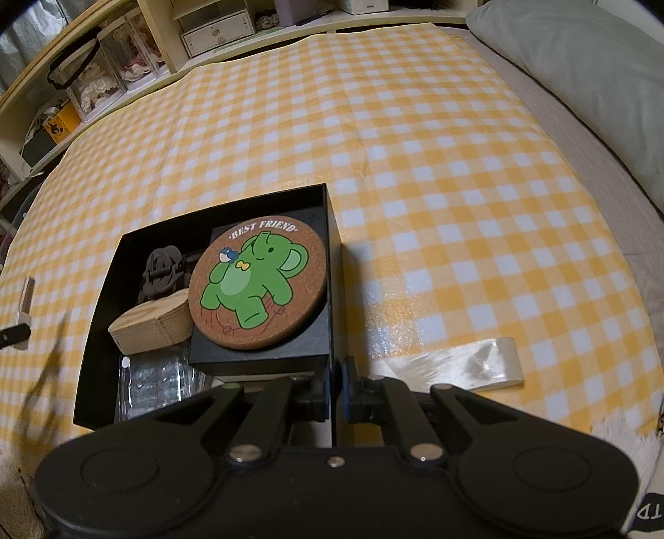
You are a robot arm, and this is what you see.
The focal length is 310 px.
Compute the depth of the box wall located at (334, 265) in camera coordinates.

about 7.7 inches

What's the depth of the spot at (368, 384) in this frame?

about 3.9 inches

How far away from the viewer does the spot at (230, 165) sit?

about 13.4 inches

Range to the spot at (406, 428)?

about 2.5 inches

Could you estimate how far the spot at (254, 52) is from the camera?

about 19.7 inches

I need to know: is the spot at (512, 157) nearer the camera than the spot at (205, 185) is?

yep

